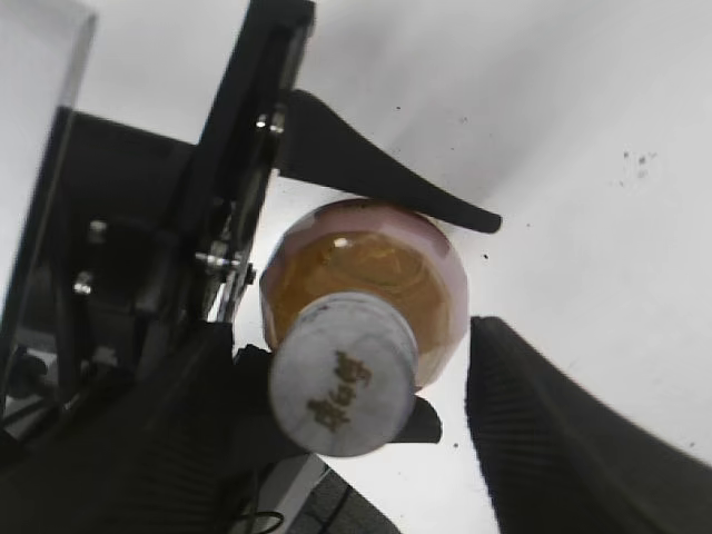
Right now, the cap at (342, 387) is 1.8 centimetres from the gripper tips.
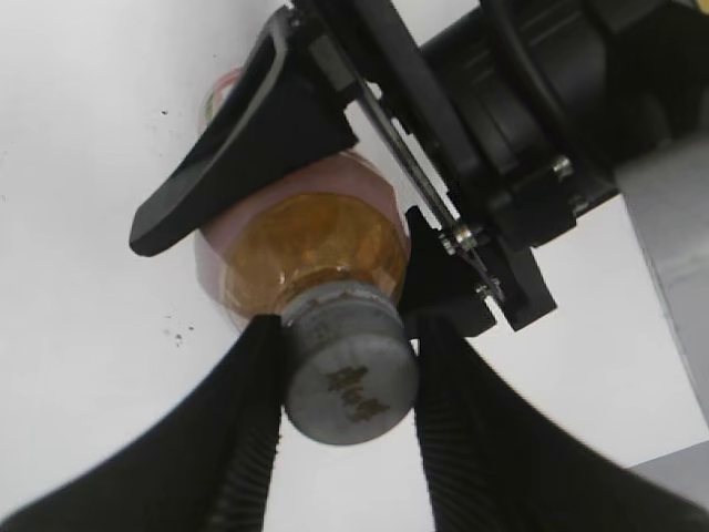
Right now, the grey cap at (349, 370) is 1.6 centimetres from the gripper tips.
